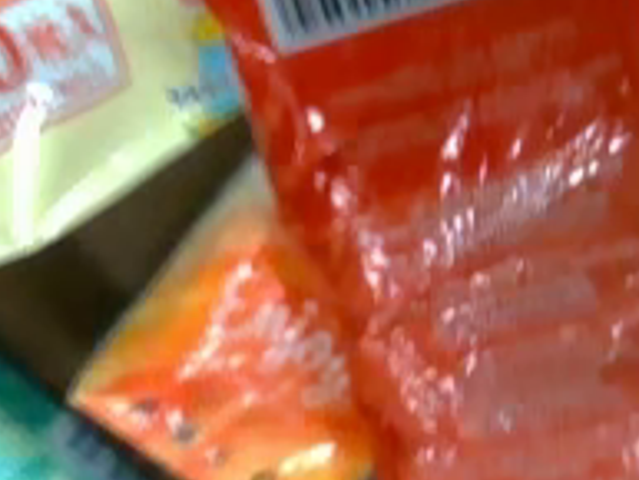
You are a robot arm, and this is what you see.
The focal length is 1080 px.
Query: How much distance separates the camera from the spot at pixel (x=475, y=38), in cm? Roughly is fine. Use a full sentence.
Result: The depth of the spot at pixel (x=475, y=38) is 15 cm.
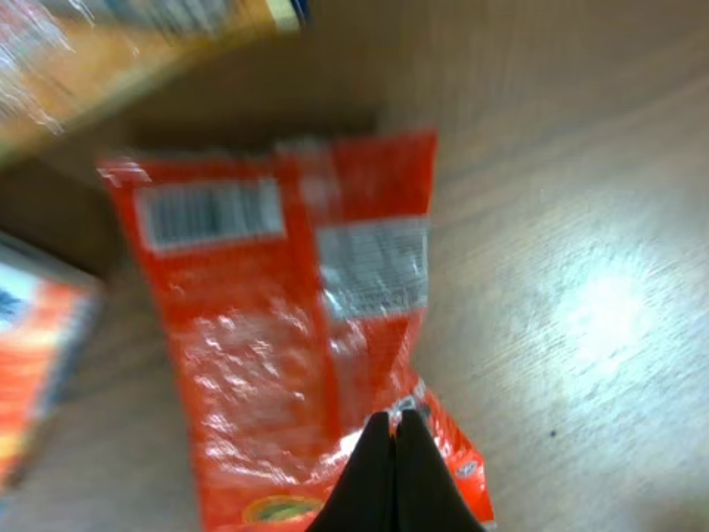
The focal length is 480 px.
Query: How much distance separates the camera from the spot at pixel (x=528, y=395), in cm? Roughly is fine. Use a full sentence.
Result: The depth of the spot at pixel (x=528, y=395) is 22 cm.
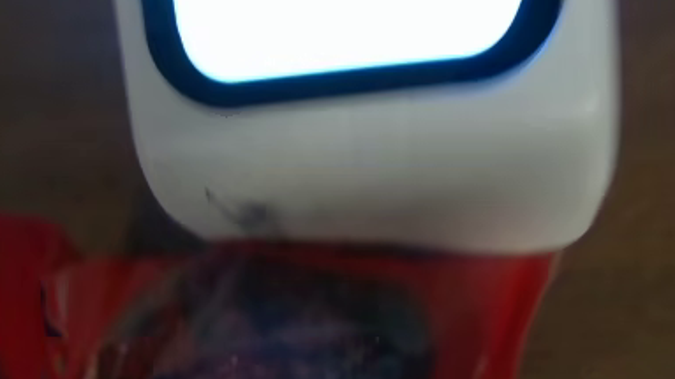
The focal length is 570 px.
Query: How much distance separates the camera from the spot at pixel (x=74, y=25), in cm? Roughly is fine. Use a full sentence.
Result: The depth of the spot at pixel (x=74, y=25) is 21 cm.
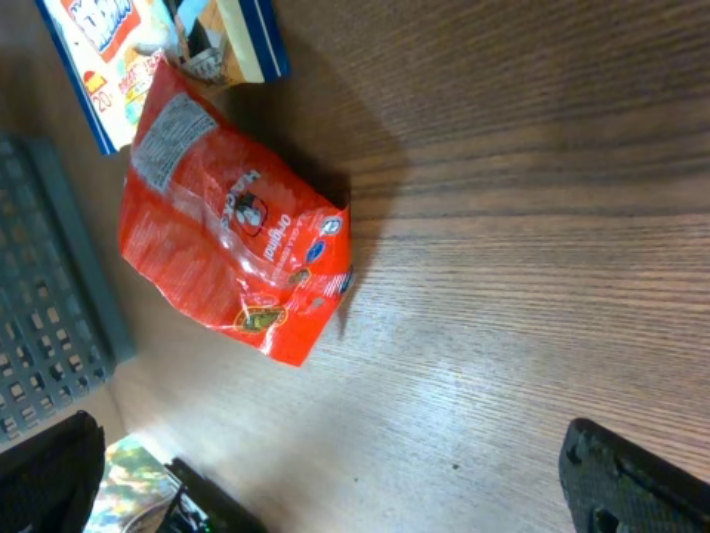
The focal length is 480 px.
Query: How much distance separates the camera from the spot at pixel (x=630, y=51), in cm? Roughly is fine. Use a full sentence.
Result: The depth of the spot at pixel (x=630, y=51) is 12 cm.
